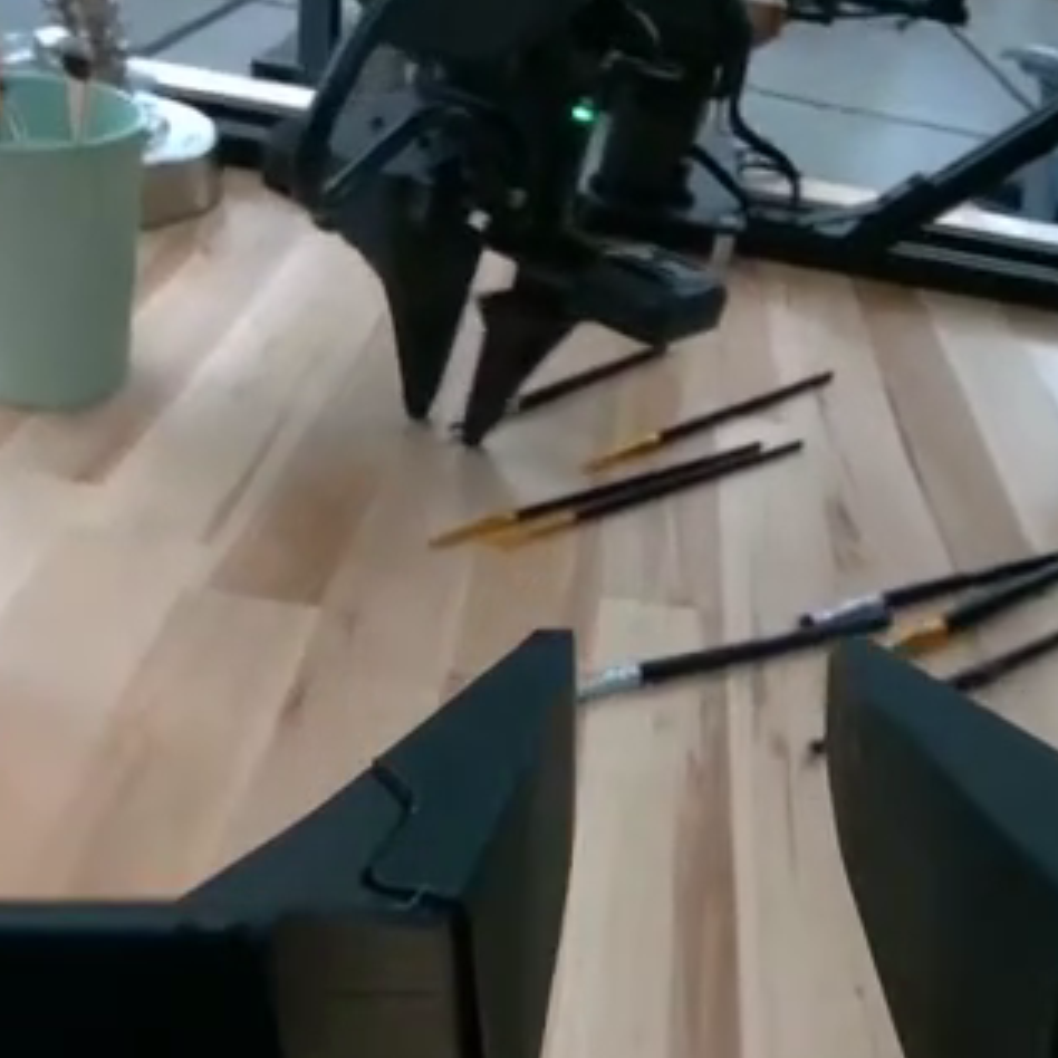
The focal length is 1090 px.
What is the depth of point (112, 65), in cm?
55.4
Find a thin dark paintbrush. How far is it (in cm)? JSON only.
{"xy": [500, 520], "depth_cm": 40.9}
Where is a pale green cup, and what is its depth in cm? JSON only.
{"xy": [31, 192], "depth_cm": 36.6}
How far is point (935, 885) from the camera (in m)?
0.079
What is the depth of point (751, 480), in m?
0.467
